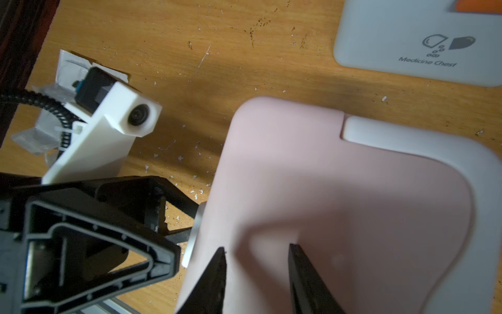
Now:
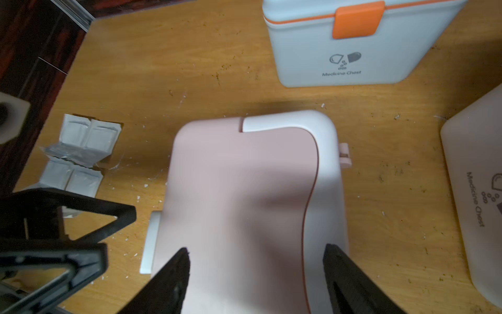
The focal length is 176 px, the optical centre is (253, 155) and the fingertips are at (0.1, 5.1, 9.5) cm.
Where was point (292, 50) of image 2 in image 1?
[376, 15]
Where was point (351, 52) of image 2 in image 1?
[462, 35]
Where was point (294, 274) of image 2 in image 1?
out of view
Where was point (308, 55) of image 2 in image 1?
[396, 27]
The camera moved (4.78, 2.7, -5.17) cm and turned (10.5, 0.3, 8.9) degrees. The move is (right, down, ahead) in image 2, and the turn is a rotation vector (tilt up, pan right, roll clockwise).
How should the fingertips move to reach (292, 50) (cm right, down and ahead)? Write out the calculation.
In image 1: (376, 15)
Lens distortion: small
Without the rotation = (376, 15) rotated by (-10.5, -0.3, -8.9) degrees = (342, 47)
Shift in x = 342 - 292 = 50 px
Pixels from centre = 342 - 253 = 89 px
Depth = (focal length * move right - pixels from centre * move ahead) / shift = (176 * 4.78 - 89 * (-5.17)) / 50 = (841.28 - (-460.13)) / 50 = 1301.41 / 50 = 26.0 cm
Right of the camera: about 5.6 cm
Down from the camera: about -14.6 cm
From the fingertips = (right, down, depth) - fingertips = (5.6, -14.6, 26.0) - (0.1, 5.1, 9.5) = (5.5, -19.7, 16.5) cm
Between the fingers? no
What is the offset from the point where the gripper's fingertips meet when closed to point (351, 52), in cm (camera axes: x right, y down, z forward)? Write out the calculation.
In image 1: (462, 35)
Lens distortion: small
Without the rotation = (462, 35) rotated by (-10.5, -0.3, -8.9) degrees = (421, 52)
Shift in x = 421 - 351 = 70 px
Pixels from centre = 421 - 253 = 168 px
Depth = (focal length * move right - pixels from centre * move ahead) / shift = (176 * 4.78 - 168 * (-5.17)) / 70 = (841.28 - (-868.56)) / 70 = 1709.84 / 70 = 24.4 cm
Right of the camera: about 13.5 cm
Down from the camera: about -13.4 cm
From the fingertips = (right, down, depth) - fingertips = (13.5, -13.4, 24.4) - (0.1, 5.1, 9.5) = (13.4, -18.5, 14.9) cm
Between the fingers? no
